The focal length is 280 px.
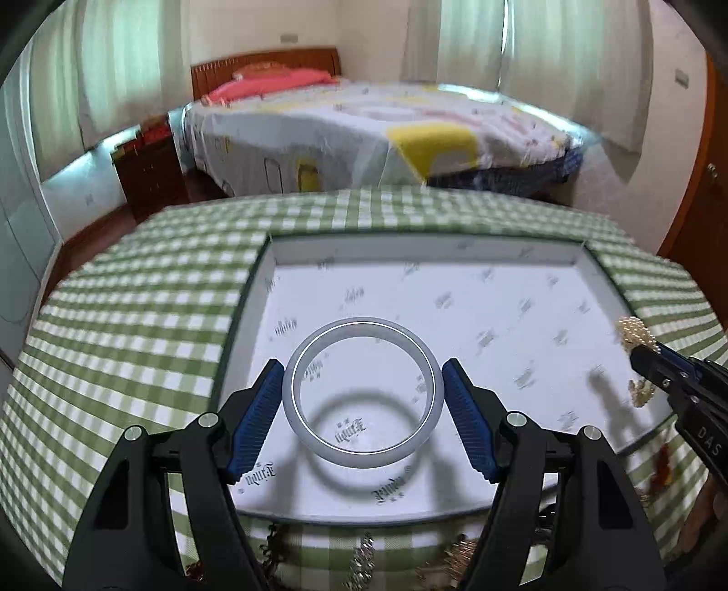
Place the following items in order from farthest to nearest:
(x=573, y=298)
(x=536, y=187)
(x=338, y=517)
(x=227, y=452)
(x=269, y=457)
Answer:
(x=536, y=187)
(x=573, y=298)
(x=269, y=457)
(x=338, y=517)
(x=227, y=452)

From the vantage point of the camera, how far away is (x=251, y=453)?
70 mm

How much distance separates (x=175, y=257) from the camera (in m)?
0.267

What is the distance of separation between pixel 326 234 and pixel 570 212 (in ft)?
1.523

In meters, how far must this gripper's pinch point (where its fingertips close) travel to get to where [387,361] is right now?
0.055

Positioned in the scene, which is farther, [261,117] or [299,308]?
[261,117]

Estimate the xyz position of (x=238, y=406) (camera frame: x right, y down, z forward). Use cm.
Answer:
(-4.1, 3.7, 8.0)

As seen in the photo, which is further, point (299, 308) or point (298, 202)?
point (298, 202)

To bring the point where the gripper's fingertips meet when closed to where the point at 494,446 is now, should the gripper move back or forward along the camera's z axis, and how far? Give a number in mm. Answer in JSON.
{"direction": "back", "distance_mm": 66}

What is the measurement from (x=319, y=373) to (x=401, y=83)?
87.42 inches

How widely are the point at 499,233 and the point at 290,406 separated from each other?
0.229 meters

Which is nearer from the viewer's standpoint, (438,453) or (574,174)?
(438,453)

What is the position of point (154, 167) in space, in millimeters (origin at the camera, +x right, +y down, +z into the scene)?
(-1381, -828, 1325)

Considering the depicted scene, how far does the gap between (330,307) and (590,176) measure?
66.85 inches

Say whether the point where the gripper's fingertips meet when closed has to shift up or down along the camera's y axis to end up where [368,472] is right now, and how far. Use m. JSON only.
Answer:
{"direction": "down", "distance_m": 0.063}

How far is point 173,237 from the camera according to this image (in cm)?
29.5

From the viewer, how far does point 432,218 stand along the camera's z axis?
1.025 ft

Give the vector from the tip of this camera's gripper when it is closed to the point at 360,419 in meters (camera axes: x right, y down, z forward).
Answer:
(-0.002, 0.040, 0.023)

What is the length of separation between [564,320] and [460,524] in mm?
188

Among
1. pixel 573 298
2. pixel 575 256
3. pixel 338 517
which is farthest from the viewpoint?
pixel 575 256

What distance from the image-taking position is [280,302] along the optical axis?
8.66 inches

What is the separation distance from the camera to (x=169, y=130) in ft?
4.181

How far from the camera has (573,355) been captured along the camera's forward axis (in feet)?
0.581

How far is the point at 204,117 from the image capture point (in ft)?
3.468

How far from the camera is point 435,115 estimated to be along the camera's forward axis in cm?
53.7

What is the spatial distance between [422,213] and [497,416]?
0.984 feet

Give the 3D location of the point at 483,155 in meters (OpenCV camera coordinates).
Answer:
(0.245, -0.283, 0.488)
